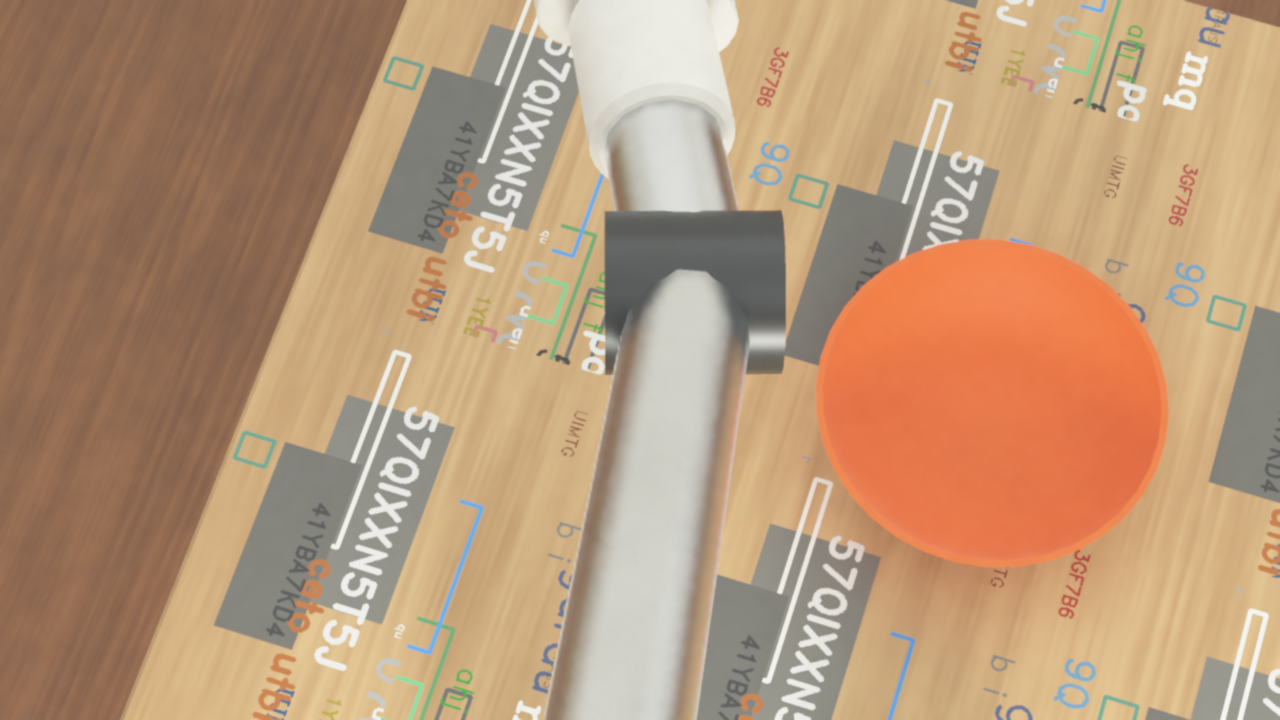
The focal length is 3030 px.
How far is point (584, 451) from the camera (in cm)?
131.5
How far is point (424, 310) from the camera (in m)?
1.34
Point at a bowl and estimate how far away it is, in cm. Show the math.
Position in the image: (992, 403)
Edges: (816, 403), (1167, 403)
Apparent size = 1167 − 816 = 351 px
Actual size ≈ 14.9 cm
Depth = focal length × actual size / apparent size = 3030 × 14.9 / 351 = 128.6 cm
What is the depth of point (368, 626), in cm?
128.4
